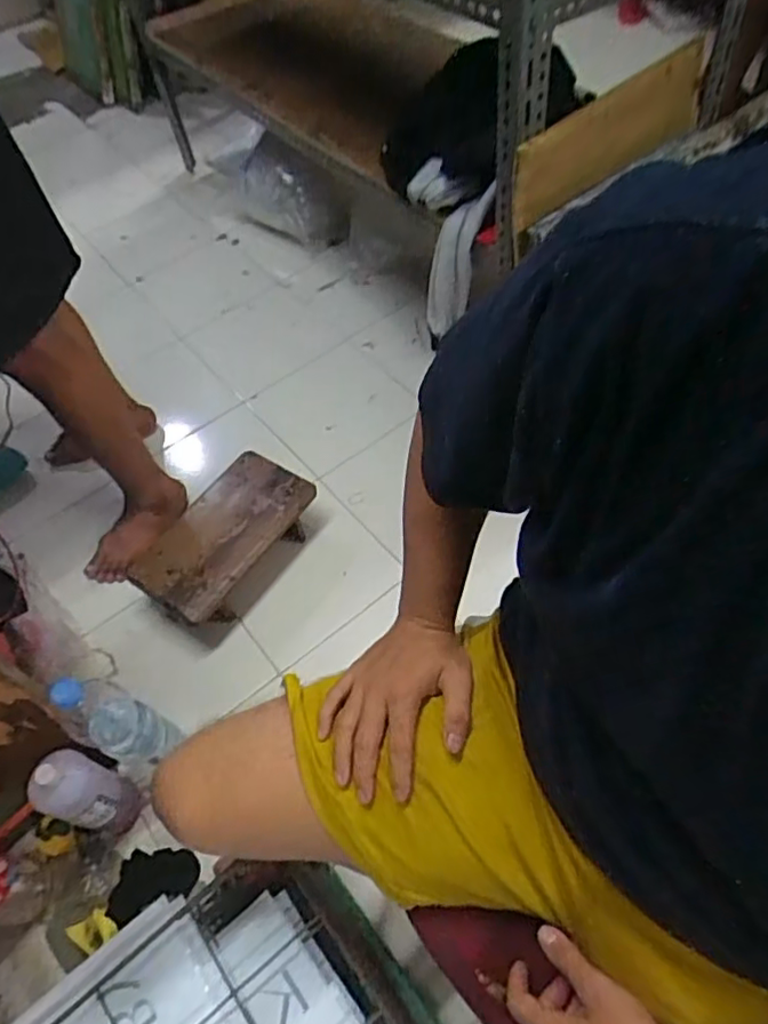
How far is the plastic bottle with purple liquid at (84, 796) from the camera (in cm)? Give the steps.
Opposite edges: (33, 770), (136, 820)
Real size ≈ 16.6 cm
Size in pixels = sqrt((136 - 33)^2 + (820 - 770)^2) = 114 px
Focal length ≈ 670 px
Distance from the camera = focal length * real size / size in pixels = 670 * 16.6 / 114 = 97.6 cm
